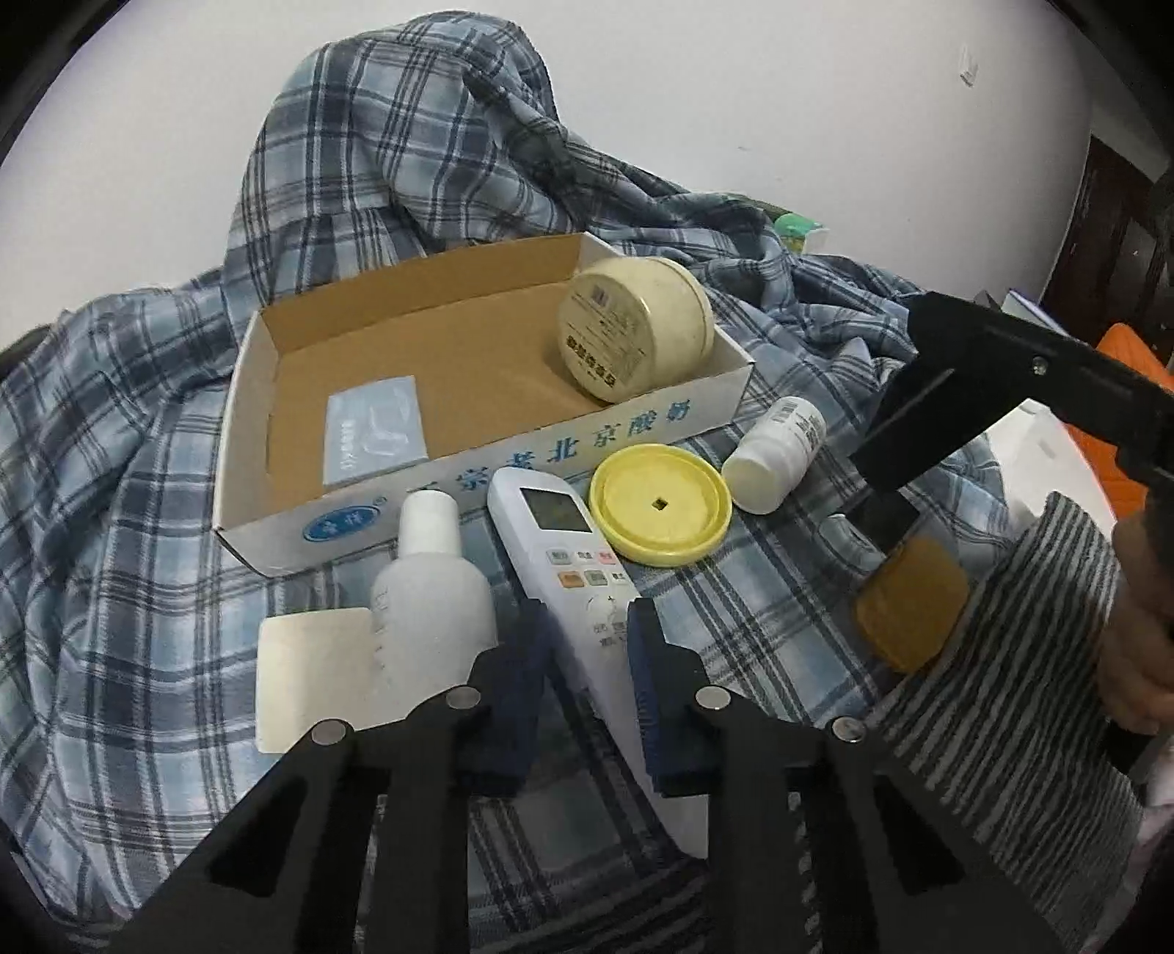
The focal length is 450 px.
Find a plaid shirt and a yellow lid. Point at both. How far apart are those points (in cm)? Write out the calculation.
Plaid shirt: at (422, 137), depth ≈ 19.3 cm
Yellow lid: at (658, 501), depth ≈ 17.8 cm
Gap in the image plane ≈ 24.9 cm
Depth gap = 19.3 - 17.8 = 1.5 cm
Straight-line distance = √(gap in the image plane² + depth gap²) = √(24.9² + 1.5²) = 24.9 cm
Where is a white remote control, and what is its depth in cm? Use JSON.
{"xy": [560, 555], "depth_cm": 13.9}
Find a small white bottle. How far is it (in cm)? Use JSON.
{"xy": [776, 452], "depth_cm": 17.1}
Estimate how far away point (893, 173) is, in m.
0.533
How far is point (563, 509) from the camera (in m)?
0.159
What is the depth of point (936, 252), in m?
0.771
